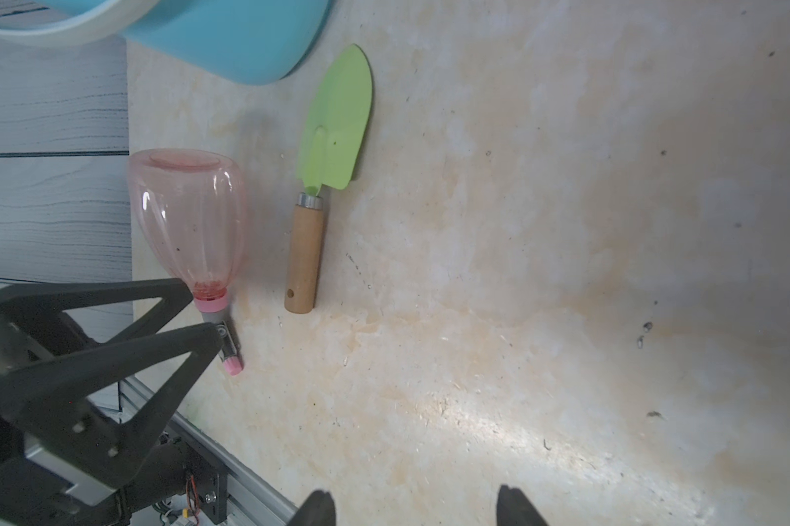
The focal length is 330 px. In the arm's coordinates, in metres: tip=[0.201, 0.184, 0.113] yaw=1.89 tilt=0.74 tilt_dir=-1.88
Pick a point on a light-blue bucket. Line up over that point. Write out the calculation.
Light-blue bucket: pixel (246, 34)
Going straight down, the gripper lands at: (531, 400)
Error right in the image ≈ -0.172 m
Error up in the image ≈ 0.209 m
Image right, in the arm's axes = (cos(yaw), sin(yaw)) = (cos(1.89), sin(1.89)) = (-0.314, 0.949)
Image up, in the arm's axes = (-sin(yaw), cos(yaw)) = (-0.949, -0.314)
Move = error right × image right + error up × image up = -0.172 × (-0.314, 0.949) + 0.209 × (-0.949, -0.314) = (-0.144, -0.229) m
New position = tip + move = (0.201, 0.184) + (-0.144, -0.229) = (0.057, -0.045) m
Length of the move = √((-0.144)² + (-0.229)²) = 0.271 m
Already lined up (within 0.02 m)? 0.271 ≥ 0.02, so no
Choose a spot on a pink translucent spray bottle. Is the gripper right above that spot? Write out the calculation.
Pink translucent spray bottle: pixel (187, 186)
Going straight down, the gripper lands at: (531, 400)
Error right in the image ≈ -0.246 m
Error up in the image ≈ 0.126 m
Image right, in the arm's axes = (cos(yaw), sin(yaw)) = (cos(1.89), sin(1.89)) = (-0.314, 0.949)
Image up, in the arm's axes = (-sin(yaw), cos(yaw)) = (-0.949, -0.314)
Move = error right × image right + error up × image up = -0.246 × (-0.314, 0.949) + 0.126 × (-0.949, -0.314) = (-0.042, -0.273) m
New position = tip + move = (0.201, 0.184) + (-0.042, -0.273) = (0.159, -0.089) m
Length of the move = √((-0.042)² + (-0.273)²) = 0.276 m
Lined up (within 0.02 m)? 0.276 ≥ 0.02, so no
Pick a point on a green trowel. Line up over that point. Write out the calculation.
Green trowel: pixel (339, 112)
Going straight down, the gripper lands at: (531, 400)
Error right in the image ≈ -0.137 m
Error up in the image ≈ 0.171 m
Image right, in the arm's axes = (cos(yaw), sin(yaw)) = (cos(1.89), sin(1.89)) = (-0.314, 0.949)
Image up, in the arm's axes = (-sin(yaw), cos(yaw)) = (-0.949, -0.314)
Move = error right × image right + error up × image up = -0.137 × (-0.314, 0.949) + 0.171 × (-0.949, -0.314) = (-0.119, -0.184) m
New position = tip + move = (0.201, 0.184) + (-0.119, -0.184) = (0.082, 0.000) m
Length of the move = √((-0.119)² + (-0.184)²) = 0.219 m
Already lined up (within 0.02 m)? 0.219 ≥ 0.02, so no
